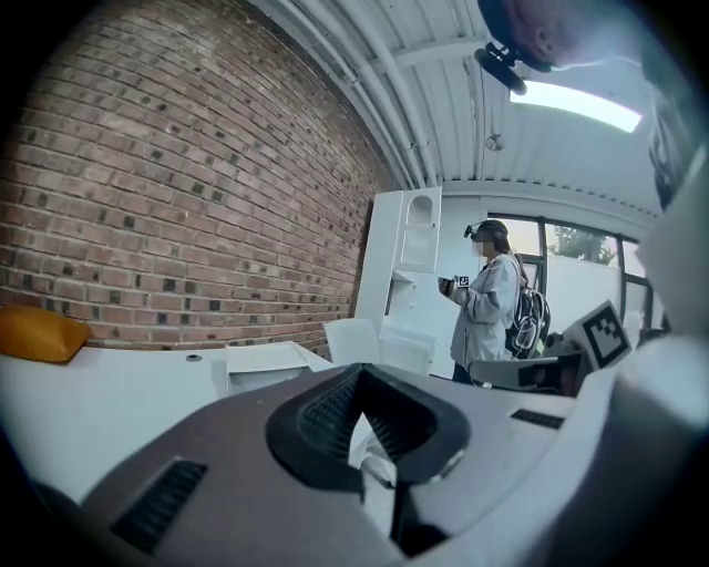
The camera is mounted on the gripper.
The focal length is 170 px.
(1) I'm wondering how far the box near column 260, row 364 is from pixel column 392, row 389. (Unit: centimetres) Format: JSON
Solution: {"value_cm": 48}
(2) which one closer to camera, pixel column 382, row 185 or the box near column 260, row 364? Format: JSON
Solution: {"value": "box near column 260, row 364"}
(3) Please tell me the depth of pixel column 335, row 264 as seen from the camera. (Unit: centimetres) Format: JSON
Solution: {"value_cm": 112}
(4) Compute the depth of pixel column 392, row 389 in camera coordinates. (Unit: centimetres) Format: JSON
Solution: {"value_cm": 8}
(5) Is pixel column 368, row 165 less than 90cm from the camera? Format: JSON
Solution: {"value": false}
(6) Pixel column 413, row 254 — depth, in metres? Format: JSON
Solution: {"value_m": 1.13}
